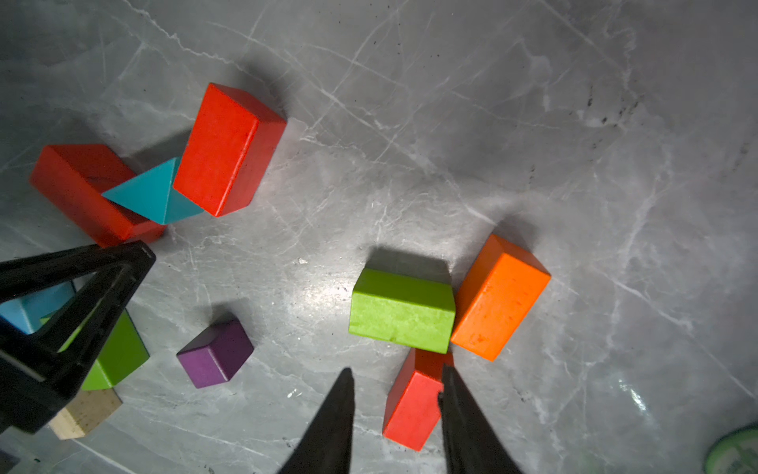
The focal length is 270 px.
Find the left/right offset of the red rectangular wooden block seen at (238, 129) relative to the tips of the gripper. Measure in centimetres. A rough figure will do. left 8
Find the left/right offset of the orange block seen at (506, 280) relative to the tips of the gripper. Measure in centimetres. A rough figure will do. right 6
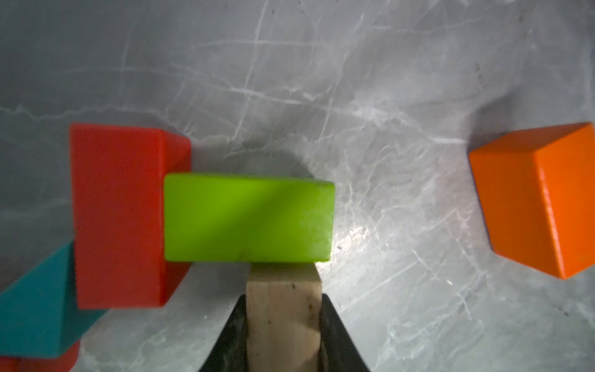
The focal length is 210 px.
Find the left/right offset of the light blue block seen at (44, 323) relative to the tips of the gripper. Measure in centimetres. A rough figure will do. left 8
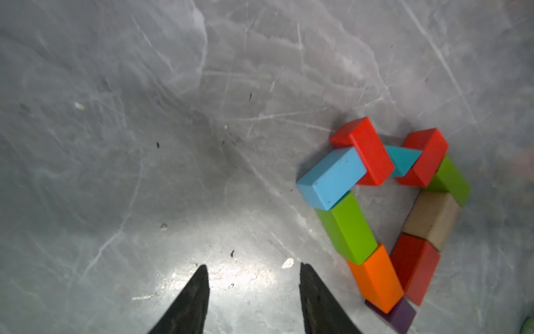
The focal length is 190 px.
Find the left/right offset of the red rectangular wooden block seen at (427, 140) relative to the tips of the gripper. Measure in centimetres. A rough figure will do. right 19
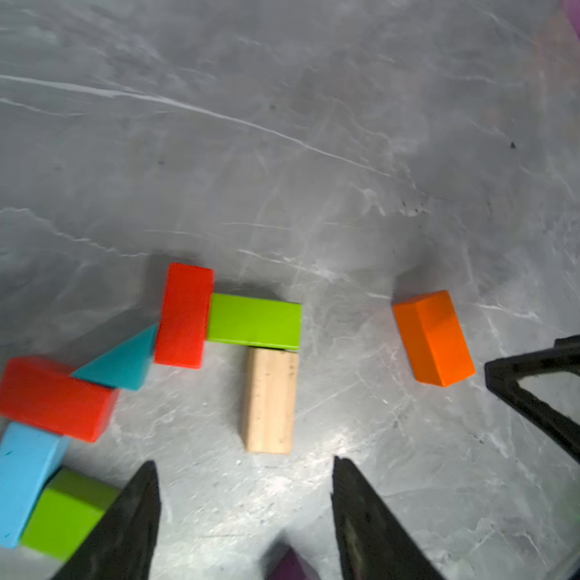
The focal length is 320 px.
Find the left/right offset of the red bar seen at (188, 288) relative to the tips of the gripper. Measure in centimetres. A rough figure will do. left 4
